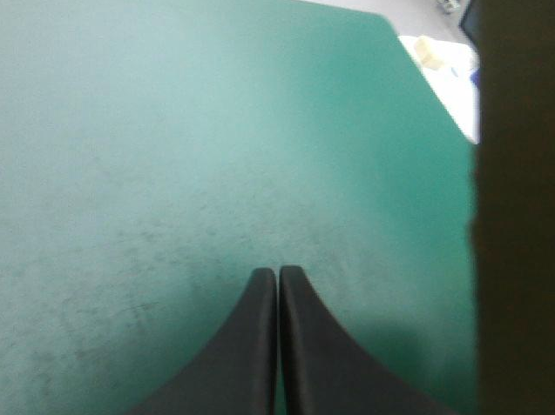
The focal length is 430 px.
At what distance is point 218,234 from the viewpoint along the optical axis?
15.12 inches

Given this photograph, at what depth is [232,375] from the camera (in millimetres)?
70

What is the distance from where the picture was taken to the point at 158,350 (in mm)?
312

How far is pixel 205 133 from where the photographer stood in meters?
0.435

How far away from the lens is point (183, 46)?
48.1cm

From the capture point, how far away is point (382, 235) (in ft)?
1.678

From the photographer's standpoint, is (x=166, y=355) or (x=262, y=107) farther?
(x=262, y=107)

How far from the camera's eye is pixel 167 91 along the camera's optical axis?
17.11 inches

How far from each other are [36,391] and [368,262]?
1.067 feet

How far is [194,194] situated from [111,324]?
133mm

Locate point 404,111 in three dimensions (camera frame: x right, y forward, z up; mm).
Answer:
(208, 702, 157)

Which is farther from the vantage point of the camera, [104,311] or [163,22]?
[163,22]

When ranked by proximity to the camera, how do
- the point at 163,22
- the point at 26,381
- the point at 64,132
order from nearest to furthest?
the point at 26,381, the point at 64,132, the point at 163,22

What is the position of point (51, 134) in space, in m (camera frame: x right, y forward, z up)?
(-0.180, 0.343, 0.059)

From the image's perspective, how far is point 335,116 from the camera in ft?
1.915

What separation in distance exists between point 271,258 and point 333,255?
0.261 ft

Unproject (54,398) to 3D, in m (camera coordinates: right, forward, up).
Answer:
(-0.134, 0.267, -0.115)

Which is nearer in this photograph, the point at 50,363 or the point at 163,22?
the point at 50,363

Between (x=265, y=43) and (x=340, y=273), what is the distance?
0.329 metres

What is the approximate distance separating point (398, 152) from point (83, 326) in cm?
47.9

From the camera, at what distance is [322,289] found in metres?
0.419

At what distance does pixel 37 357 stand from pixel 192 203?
165 millimetres

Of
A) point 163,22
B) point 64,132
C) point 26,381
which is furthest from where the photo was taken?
point 163,22
